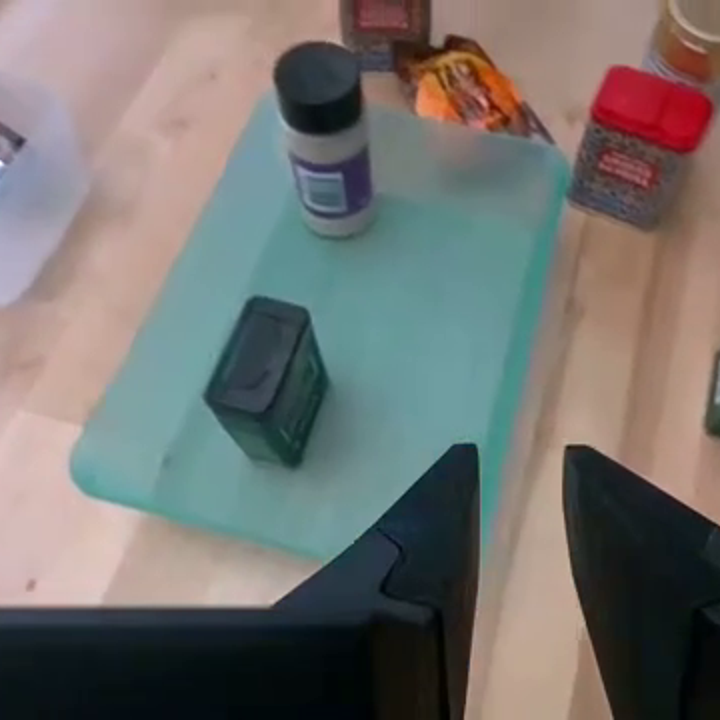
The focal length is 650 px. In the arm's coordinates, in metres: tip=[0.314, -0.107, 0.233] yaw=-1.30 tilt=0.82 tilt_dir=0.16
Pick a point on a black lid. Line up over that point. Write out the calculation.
Black lid: pixel (319, 67)
Where the gripper would land: (424, 618)
Offset right in the picture ≈ -0.064 m
Offset up in the picture ≈ 0.247 m
Picture right, in the arm's axes = (cos(yaw), sin(yaw)) = (cos(-1.30), sin(-1.30)) = (0.267, -0.964)
Picture up, in the arm's axes = (-sin(yaw), cos(yaw)) = (0.964, 0.267)
Move = offset right * picture right + offset up * picture up = -0.064 * (0.267, -0.964) + 0.247 * (0.964, 0.267) = (0.221, 0.128) m
Target = tip + move = (0.314, -0.107) + (0.221, 0.128) = (0.535, 0.021) m
Distance to move = sqrt(0.221^2 + 0.128^2) = 0.255 m
Lined up before the move (within 0.02 m)? 0.255 >= 0.02, so no
